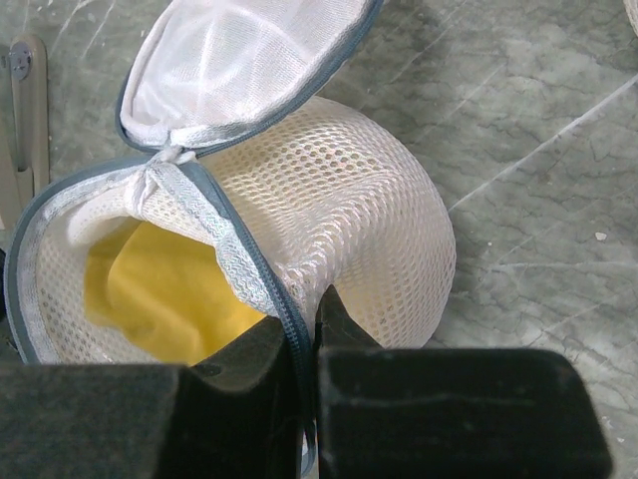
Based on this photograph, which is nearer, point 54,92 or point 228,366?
point 228,366

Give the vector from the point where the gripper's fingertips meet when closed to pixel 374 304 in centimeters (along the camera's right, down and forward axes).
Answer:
(2.2, 0.6, 0.8)

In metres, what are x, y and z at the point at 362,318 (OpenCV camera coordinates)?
(0.016, 0.028, 0.155)

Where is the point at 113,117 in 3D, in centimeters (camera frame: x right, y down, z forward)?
(-14.9, -8.8, 31.6)

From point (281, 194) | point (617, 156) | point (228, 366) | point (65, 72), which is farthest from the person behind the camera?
point (65, 72)

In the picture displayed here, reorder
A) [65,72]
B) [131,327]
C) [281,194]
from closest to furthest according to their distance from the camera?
1. [281,194]
2. [131,327]
3. [65,72]

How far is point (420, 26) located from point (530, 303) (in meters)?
0.150

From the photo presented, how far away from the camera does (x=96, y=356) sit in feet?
0.679

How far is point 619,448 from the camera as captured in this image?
197mm

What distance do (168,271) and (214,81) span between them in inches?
3.85

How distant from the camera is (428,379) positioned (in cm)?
3.2

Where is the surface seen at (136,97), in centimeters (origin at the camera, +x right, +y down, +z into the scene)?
(-7.5, -5.8, 17.9)

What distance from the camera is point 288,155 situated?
165 millimetres

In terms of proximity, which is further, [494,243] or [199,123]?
[494,243]

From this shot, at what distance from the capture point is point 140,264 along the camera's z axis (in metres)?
0.216

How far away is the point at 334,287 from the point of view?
0.131 m

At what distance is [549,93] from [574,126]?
0.063ft

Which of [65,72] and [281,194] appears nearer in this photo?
[281,194]

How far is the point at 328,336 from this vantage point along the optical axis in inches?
3.63

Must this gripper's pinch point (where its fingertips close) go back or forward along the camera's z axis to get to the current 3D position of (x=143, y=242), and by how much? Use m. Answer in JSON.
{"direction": "forward", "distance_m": 0.067}

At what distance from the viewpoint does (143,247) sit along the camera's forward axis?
0.216m

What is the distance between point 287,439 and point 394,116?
0.188 metres

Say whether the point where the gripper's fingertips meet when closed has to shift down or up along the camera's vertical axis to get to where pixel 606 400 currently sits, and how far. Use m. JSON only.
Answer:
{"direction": "down", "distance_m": 0.058}

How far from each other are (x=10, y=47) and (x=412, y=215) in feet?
1.186

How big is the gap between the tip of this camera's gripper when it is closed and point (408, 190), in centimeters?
5.4

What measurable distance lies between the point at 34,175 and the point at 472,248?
333 millimetres

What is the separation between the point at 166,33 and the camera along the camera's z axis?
0.599ft
